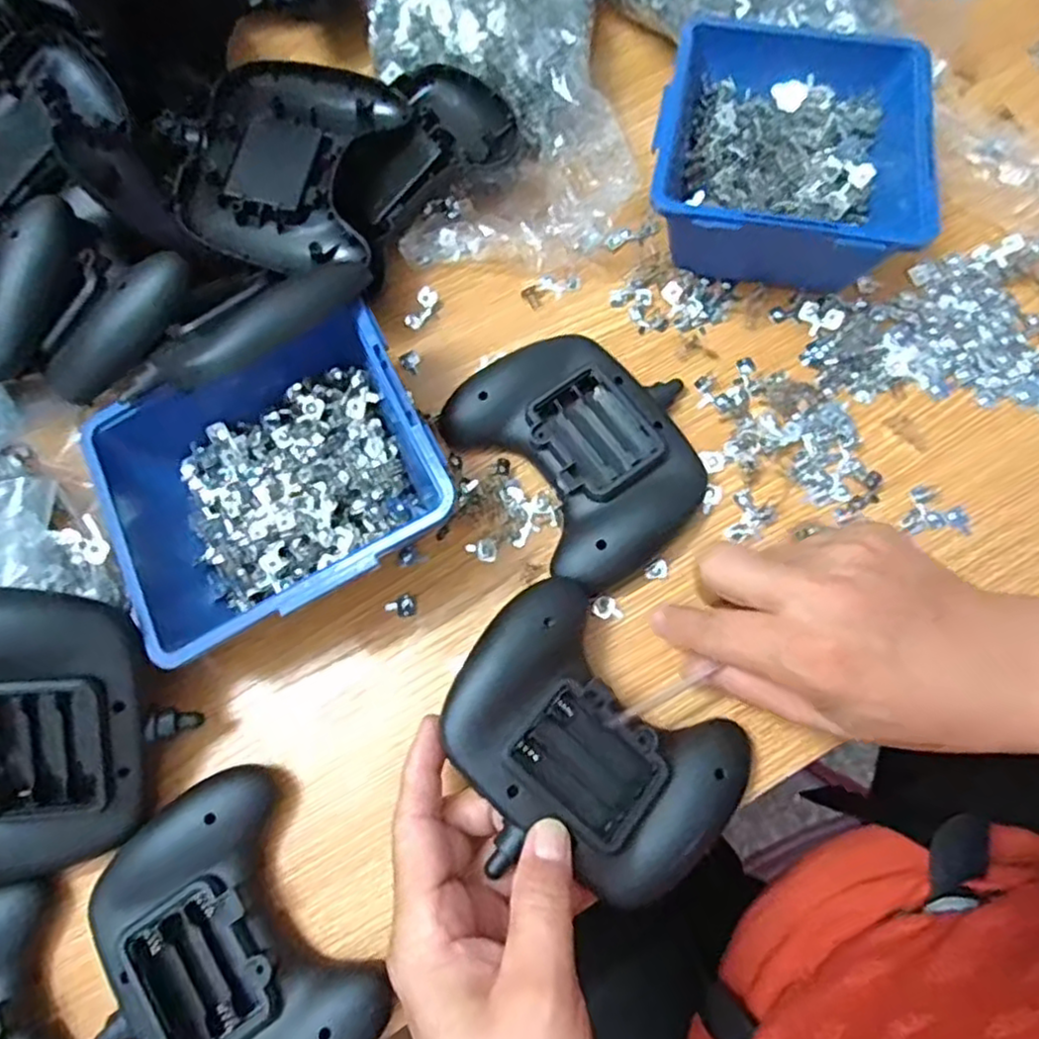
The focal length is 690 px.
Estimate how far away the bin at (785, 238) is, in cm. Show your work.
Edges: (655, 155), (936, 155)
Real size ~ 13.9 cm
Apparent size = 936 - 655 = 281 px
Distance from the camera = focal length * real size / apparent size = 690 * 13.9 / 281 = 34.1 cm
